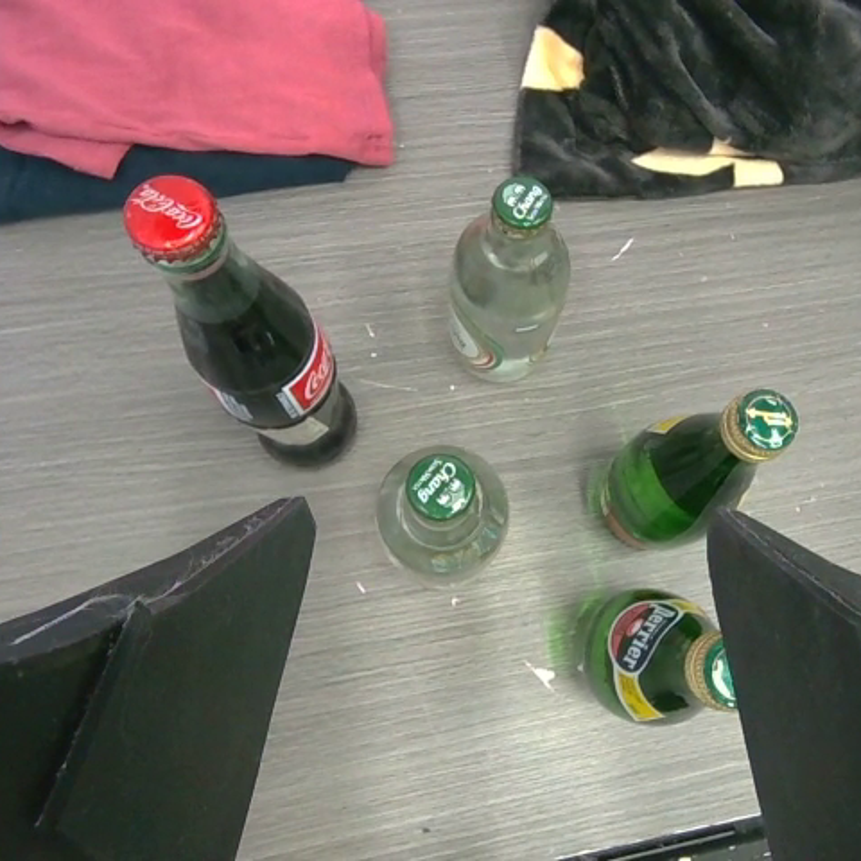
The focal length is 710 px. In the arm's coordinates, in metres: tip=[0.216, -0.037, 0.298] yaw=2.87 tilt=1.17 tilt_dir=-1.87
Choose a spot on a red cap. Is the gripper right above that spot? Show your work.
Red cap: at (169, 210)
Going straight down, the gripper lands at: (476, 594)
Gap right in the picture ≈ -0.101 m
Gap up in the picture ≈ 0.098 m
Picture right, in the arm's axes = (cos(yaw), sin(yaw)) = (cos(2.87), sin(2.87)) = (-0.963, 0.268)
Picture up, in the arm's axes = (-sin(yaw), cos(yaw)) = (-0.268, -0.963)
Move = gap right × picture right + gap up × picture up = -0.101 × (-0.963, 0.268) + 0.098 × (-0.268, -0.963) = (0.071, -0.121) m
New position = tip + move = (0.216, -0.037) + (0.071, -0.121) = (0.287, -0.158) m
Distance to move = √(0.071² + (-0.121)²) = 0.140 m
Lined up (within 0.02 m)? 0.140 ≥ 0.02, so no
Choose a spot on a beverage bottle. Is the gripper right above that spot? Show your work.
Beverage bottle: at (257, 345)
Going straight down, the gripper lands at: (476, 594)
Gap right in the picture ≈ -0.092 m
Gap up in the picture ≈ 0.083 m
Picture right, in the arm's axes = (cos(yaw), sin(yaw)) = (cos(2.87), sin(2.87)) = (-0.963, 0.268)
Picture up, in the arm's axes = (-sin(yaw), cos(yaw)) = (-0.268, -0.963)
Move = gap right × picture right + gap up × picture up = -0.092 × (-0.963, 0.268) + 0.083 × (-0.268, -0.963) = (0.066, -0.105) m
New position = tip + move = (0.216, -0.037) + (0.066, -0.105) = (0.282, -0.142) m
Distance to move = √(0.066² + (-0.105)²) = 0.124 m
Lined up (within 0.02 m)? 0.124 ≥ 0.02, so no
